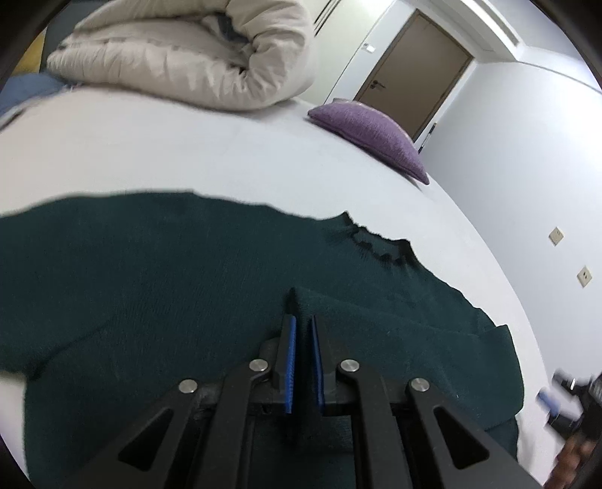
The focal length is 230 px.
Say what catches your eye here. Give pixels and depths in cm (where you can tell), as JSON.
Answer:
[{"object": "dark green sweater", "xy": [150, 271], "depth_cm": 11.3}, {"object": "white bed", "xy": [157, 151], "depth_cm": 20.3}, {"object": "rolled cream duvet", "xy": [195, 53]}, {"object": "brown door", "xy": [414, 72]}, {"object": "purple pillow", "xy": [369, 135], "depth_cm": 58.8}]

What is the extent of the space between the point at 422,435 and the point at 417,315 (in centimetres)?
17.6

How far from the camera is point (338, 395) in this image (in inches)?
2.71

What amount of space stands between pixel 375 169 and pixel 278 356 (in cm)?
54.3

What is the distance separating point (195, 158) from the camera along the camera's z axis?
0.222 meters

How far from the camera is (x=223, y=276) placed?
0.138 meters

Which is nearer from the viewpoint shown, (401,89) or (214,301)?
(214,301)

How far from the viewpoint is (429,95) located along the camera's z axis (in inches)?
71.48

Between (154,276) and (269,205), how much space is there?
0.410 ft

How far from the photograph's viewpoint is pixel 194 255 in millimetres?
136

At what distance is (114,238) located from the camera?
0.111m

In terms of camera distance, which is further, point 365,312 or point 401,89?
point 401,89

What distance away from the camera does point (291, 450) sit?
0.092 meters

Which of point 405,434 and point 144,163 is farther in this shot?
point 144,163

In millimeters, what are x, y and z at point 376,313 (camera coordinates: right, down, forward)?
(61, 43, 178)

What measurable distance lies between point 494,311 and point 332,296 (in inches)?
16.19

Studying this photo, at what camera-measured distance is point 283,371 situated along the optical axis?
76 mm

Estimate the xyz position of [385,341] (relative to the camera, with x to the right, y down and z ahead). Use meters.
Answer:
(0.063, 0.062, 0.160)
